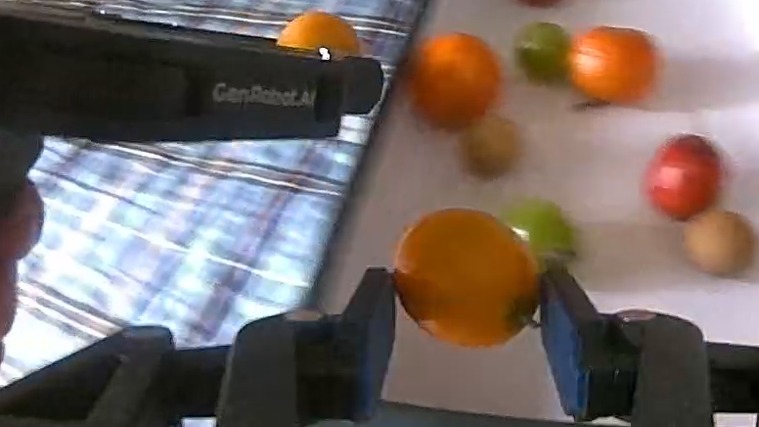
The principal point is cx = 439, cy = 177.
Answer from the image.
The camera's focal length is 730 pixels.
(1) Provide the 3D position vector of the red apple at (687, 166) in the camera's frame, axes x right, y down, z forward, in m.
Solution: (0.083, 0.021, 0.259)
